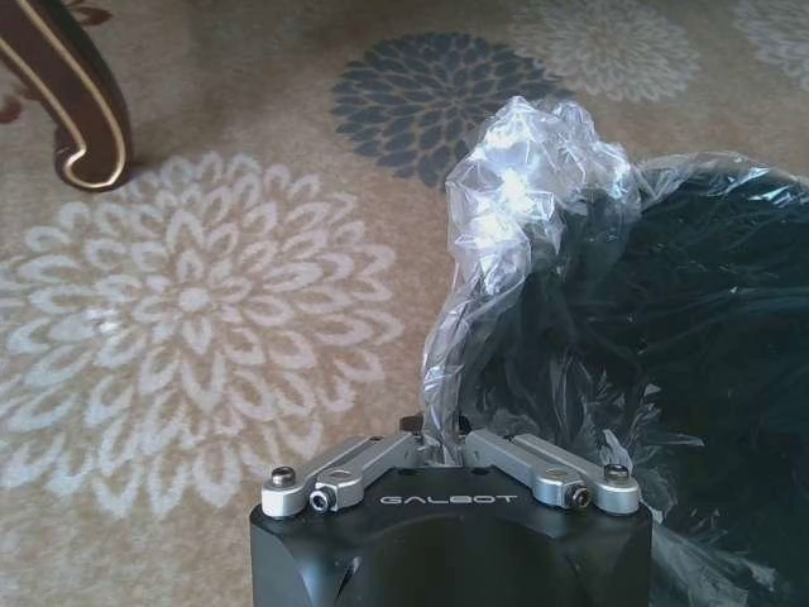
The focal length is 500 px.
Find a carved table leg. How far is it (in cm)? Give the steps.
Position in the image: (46, 47)
Edge pixels: (42, 101), (107, 69)
Size in the image = √((107 − 42)² + (101 − 69)²) = 72 px
True size ≈ 7.2 cm
Distance = focal length × true size / size in the image = 500 × 7.2 / 72 = 50.0 cm
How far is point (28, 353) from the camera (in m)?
0.494
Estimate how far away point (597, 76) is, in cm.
81.5
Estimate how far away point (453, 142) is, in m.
0.705
